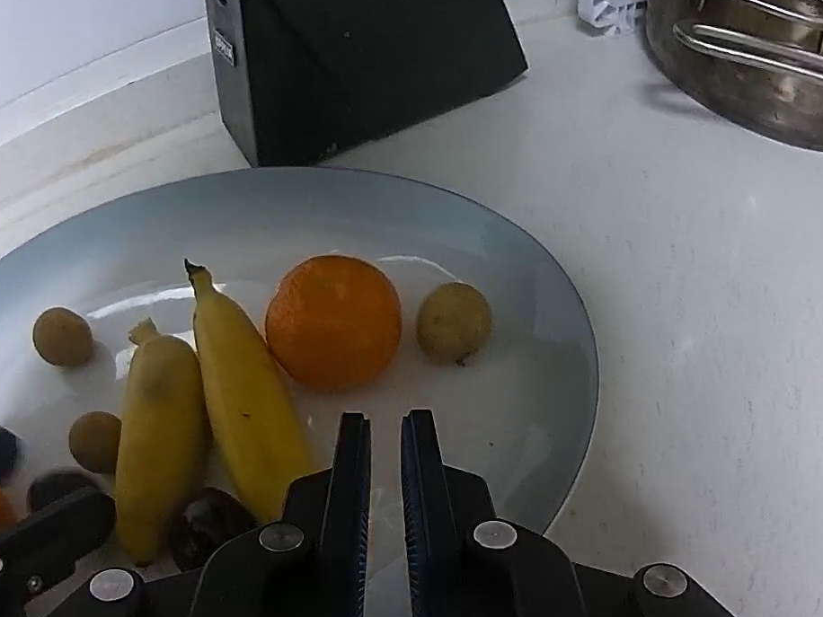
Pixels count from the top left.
Query: For a 0.012 m opening, is the small brown round fruit at <452, 327> narrow enough? Answer yes or no.
Result: No.
